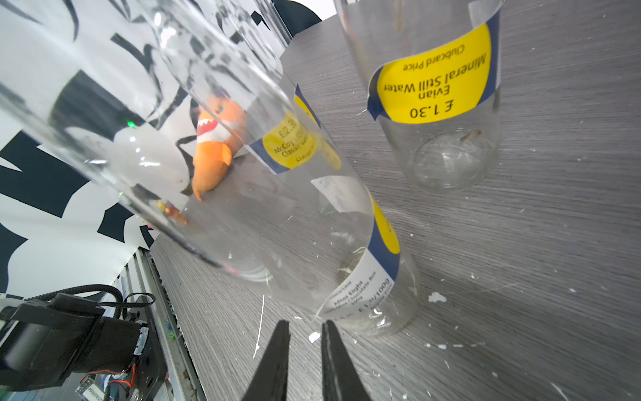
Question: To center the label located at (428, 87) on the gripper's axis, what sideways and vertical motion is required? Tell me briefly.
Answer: Approximately 5.8 cm to the right and 8.6 cm up.

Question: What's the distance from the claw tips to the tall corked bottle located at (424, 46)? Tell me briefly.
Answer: 12.4 cm, roughly.

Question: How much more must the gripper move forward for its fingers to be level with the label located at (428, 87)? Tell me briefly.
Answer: Estimated 6.0 cm.

